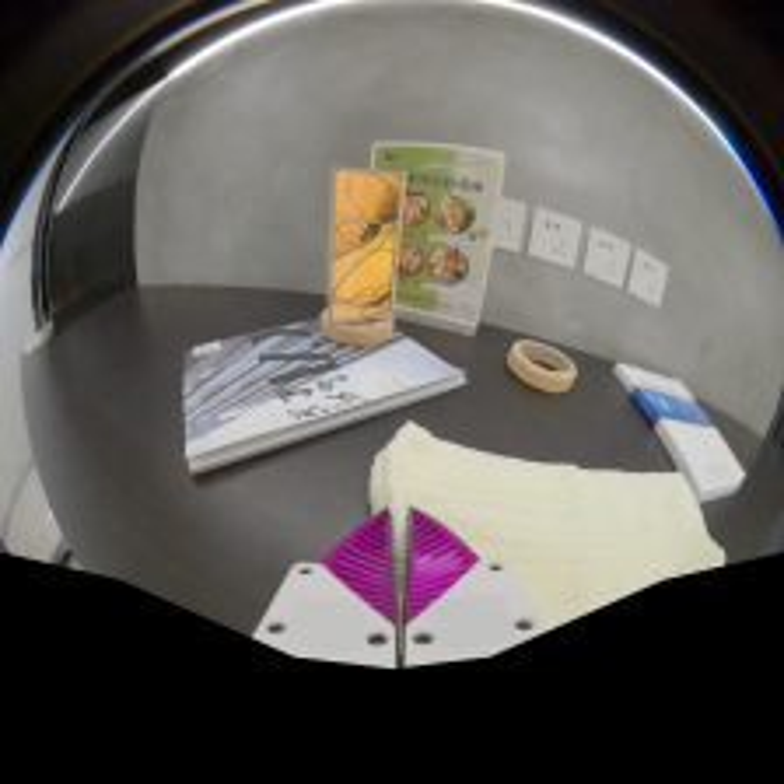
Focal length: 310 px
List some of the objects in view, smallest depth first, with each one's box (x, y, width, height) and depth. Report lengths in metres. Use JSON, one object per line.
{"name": "pale yellow towel", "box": [371, 424, 353, 202], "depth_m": 0.174}
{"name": "white book", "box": [182, 322, 284, 150], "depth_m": 0.290}
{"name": "masking tape roll", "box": [508, 340, 70, 52], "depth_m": 0.365}
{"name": "green menu sign", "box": [371, 140, 133, 192], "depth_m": 0.387}
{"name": "white wall socket", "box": [584, 228, 46, 59], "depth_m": 0.396}
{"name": "white wall socket", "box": [528, 210, 53, 60], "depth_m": 0.414}
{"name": "white wall socket", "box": [494, 200, 34, 52], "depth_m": 0.428}

